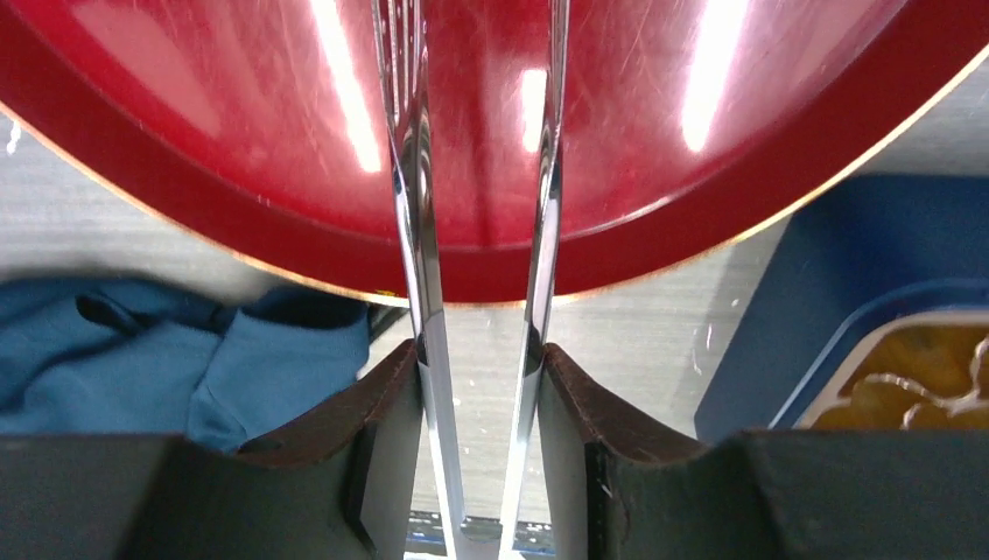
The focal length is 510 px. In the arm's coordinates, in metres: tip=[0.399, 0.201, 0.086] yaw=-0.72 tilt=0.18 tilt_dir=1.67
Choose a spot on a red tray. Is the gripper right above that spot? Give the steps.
Red tray: at (204, 99)
Spot straight below the gripper: (502, 214)
Error right in the image ≈ -0.108 m
Error up in the image ≈ 0.041 m
Image right, in the arm's axes = (cos(yaw), sin(yaw)) = (cos(-0.72), sin(-0.72)) = (0.752, -0.659)
Image up, in the arm's axes = (-sin(yaw), cos(yaw)) = (0.659, 0.752)
Move = error right × image right + error up × image up = -0.108 × (0.752, -0.659) + 0.041 × (0.659, 0.752) = (-0.054, 0.102) m
Target = tip + move = (0.399, 0.201) + (-0.054, 0.102) = (0.345, 0.303) m
Distance to move = √((-0.054)² + 0.102²) = 0.115 m
Lined up (within 0.02 m)? 0.115 ≥ 0.02, so no
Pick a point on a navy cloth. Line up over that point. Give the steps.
Navy cloth: at (132, 358)
Spot straight below the gripper: (502, 214)
Error right in the image ≈ -0.183 m
Error up in the image ≈ -0.084 m
Image right, in the arm's axes = (cos(yaw), sin(yaw)) = (cos(-0.72), sin(-0.72)) = (0.752, -0.659)
Image up, in the arm's axes = (-sin(yaw), cos(yaw)) = (0.659, 0.752)
Move = error right × image right + error up × image up = -0.183 × (0.752, -0.659) + (-0.084) × (0.659, 0.752) = (-0.193, 0.057) m
Target = tip + move = (0.399, 0.201) + (-0.193, 0.057) = (0.206, 0.258) m
Distance to move = √((-0.193)² + 0.057²) = 0.201 m
Lined up to begin with (within 0.02 m)? 0.201 ≥ 0.02, so no
